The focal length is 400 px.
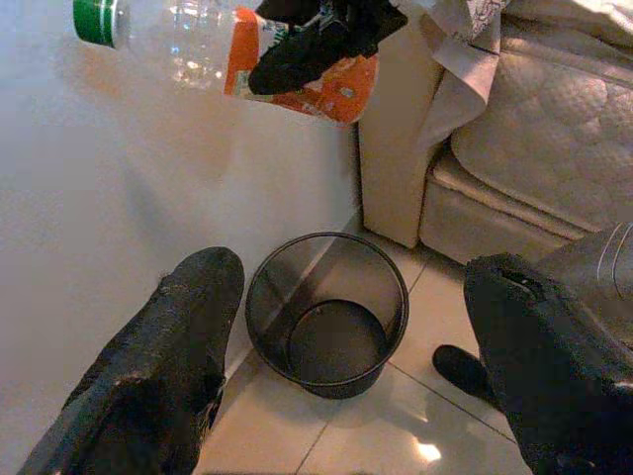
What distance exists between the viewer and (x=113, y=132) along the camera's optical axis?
1.176 feet

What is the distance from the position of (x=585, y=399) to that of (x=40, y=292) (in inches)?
17.04

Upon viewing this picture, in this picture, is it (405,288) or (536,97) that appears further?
(405,288)

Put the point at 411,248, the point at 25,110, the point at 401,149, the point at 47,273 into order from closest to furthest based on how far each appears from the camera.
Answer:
the point at 25,110 → the point at 47,273 → the point at 401,149 → the point at 411,248

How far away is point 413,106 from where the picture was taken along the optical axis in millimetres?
579

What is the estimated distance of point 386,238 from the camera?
0.953 metres

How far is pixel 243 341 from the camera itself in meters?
0.757

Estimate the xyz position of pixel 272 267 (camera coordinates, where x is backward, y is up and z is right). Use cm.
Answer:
(-72.7, -4.9, -8.7)

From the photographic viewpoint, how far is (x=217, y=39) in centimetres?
23.6

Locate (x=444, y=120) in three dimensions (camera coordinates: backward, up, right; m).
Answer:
(-0.556, 0.165, 0.169)

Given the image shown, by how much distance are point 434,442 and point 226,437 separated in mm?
388

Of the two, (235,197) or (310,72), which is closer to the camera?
(310,72)

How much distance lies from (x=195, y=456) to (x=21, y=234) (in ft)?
1.142

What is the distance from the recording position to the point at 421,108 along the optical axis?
571 mm

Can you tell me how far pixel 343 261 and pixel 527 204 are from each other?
338 mm

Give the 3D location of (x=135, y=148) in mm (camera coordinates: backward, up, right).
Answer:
(-384, 87, -177)

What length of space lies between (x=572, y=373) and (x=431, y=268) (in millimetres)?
854

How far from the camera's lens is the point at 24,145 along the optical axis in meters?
0.306

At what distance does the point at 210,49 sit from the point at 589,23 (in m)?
0.415

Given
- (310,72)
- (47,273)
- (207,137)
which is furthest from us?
(207,137)

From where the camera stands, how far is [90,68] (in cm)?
31.7

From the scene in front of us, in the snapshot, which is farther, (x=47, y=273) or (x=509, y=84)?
(x=509, y=84)

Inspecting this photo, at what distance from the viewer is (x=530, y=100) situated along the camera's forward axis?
1.671 ft
